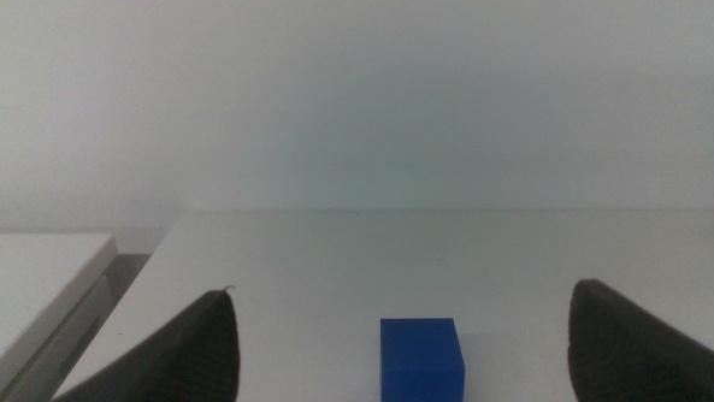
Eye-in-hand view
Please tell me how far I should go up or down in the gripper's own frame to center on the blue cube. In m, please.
0.151 down
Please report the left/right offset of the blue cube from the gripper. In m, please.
0.018 right
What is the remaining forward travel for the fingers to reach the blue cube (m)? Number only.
0.171
